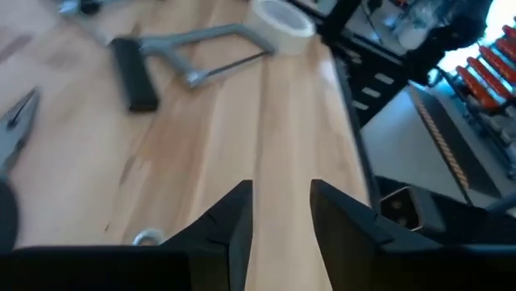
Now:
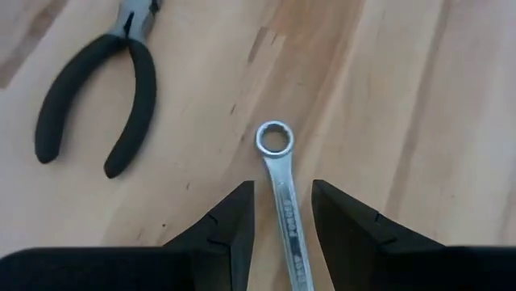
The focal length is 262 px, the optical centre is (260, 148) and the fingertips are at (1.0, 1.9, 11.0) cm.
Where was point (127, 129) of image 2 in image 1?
out of view
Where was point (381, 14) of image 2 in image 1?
[221, 142]
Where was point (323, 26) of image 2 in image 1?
[180, 152]
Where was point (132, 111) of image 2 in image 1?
out of view
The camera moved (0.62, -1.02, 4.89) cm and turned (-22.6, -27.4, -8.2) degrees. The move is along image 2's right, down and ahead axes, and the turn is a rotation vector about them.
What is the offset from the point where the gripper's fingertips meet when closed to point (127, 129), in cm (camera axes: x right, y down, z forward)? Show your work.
Match in image 1: out of view, so can't triangulate
Depth: about 13.6 cm
Right of the camera = (x - centre x) * depth / focal length = (127 - 260) * 13.6 / 262 = -6.9 cm
Down from the camera = (y - centre y) * depth / focal length = (129 - 148) * 13.6 / 262 = -1.0 cm
From the fingertips = (right, down, depth) - fingertips = (-6.9, -1.0, 13.6) - (1.0, 1.9, 11.0) = (-7.9, -2.9, 2.6) cm
Between the fingers? no
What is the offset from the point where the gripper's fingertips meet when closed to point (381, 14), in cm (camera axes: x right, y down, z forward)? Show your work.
Match in image 1: (221, 142)
Lens distortion: small, but the shift is too small to rely on once the turn is undone
Depth: about 17.5 cm
Right of the camera = (x - centre x) * depth / focal length = (381 - 260) * 17.5 / 262 = 8.1 cm
Down from the camera = (y - centre y) * depth / focal length = (14 - 148) * 17.5 / 262 = -9.0 cm
From the fingertips = (right, down, depth) - fingertips = (8.1, -9.0, 17.5) - (1.0, 1.9, 11.0) = (7.1, -10.9, 6.5) cm
Between the fingers? no
